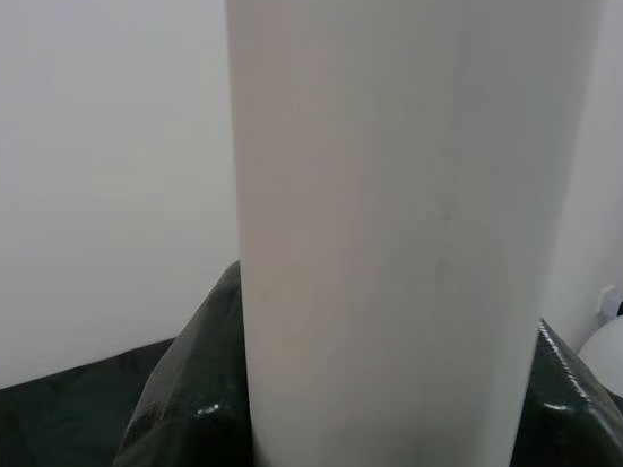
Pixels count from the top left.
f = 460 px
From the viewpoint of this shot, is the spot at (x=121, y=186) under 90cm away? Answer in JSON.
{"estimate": true}
